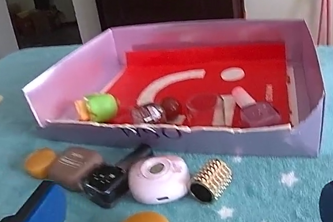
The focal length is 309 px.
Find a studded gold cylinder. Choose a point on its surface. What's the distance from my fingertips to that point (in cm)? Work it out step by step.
Where the fingertips would meet: at (194, 179), depth ~ 12.9 cm
Studded gold cylinder: at (212, 180), depth ~ 22.9 cm
Ahead = object depth - fingertip depth = 22.9 - 12.9 = 10.0 cm
Right of the fingertips ~ 1.5 cm
Down from the fingertips ~ 2.9 cm
Straight-line distance = sqrt(ahead**2 + right**2 + down**2) = sqrt(10.0**2 + 1.5**2 + 2.9**2) = 10.5 cm
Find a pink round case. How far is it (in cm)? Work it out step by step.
Location: (159, 179)
Opposite edges: (128, 183), (190, 177)
Span in the image = sqrt((190 - 128)**2 + (183 - 177)**2) = 62 px
True span ~ 5.0 cm
Distance = focal length * true span / span in the image = 309 * 5.0 / 62 = 24.9 cm
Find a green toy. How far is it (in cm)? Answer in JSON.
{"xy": [99, 106], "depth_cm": 33.4}
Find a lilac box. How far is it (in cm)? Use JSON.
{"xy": [70, 76], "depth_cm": 39.5}
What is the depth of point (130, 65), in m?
0.494
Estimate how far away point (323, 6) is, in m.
1.183
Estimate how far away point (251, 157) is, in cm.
27.5
